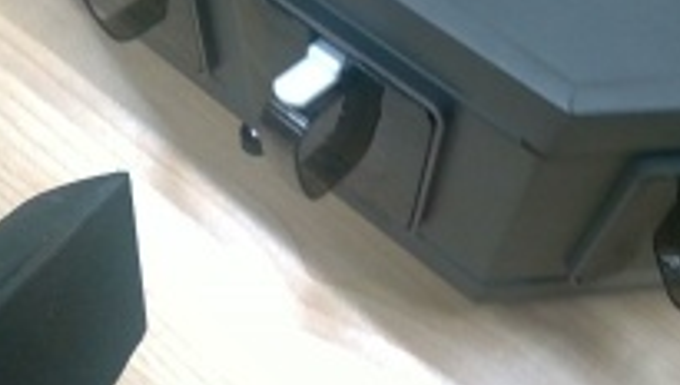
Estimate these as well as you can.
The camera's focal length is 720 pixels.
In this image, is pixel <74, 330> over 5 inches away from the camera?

nope

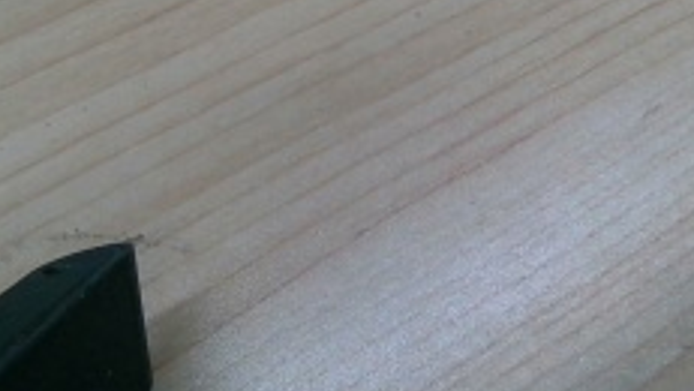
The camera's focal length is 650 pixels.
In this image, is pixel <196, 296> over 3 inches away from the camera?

yep

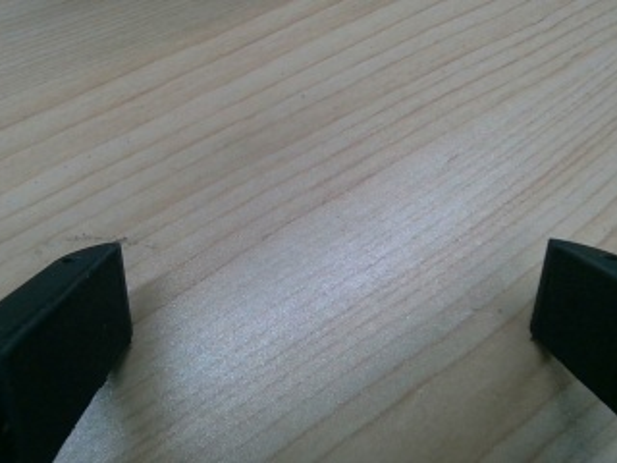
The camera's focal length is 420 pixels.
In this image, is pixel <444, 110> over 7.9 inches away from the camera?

nope

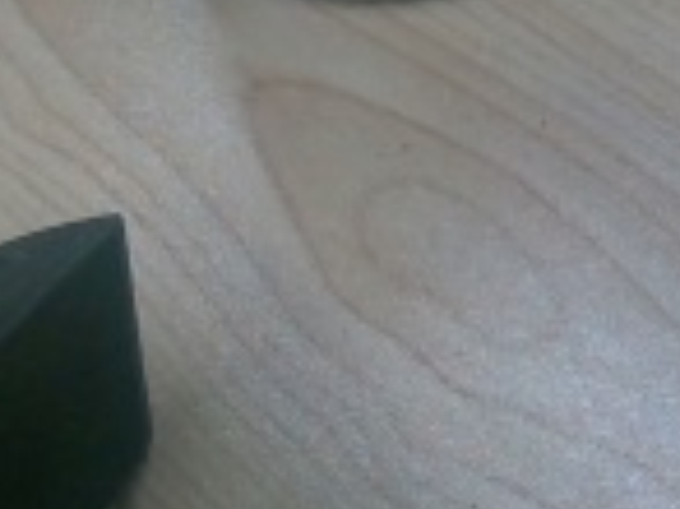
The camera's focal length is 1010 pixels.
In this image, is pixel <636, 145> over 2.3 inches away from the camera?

yep

